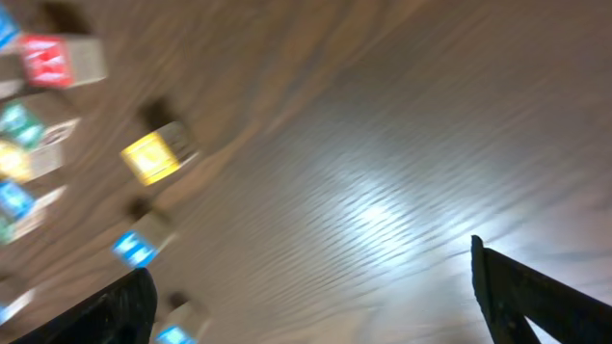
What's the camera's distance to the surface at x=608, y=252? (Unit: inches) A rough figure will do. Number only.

9

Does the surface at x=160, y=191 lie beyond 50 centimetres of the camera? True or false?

false

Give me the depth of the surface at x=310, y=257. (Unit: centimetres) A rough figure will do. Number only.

27

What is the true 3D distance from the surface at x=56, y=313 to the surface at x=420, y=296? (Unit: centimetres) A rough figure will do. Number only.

42

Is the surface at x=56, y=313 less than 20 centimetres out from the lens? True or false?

false

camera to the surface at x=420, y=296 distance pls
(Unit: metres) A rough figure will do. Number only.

0.27

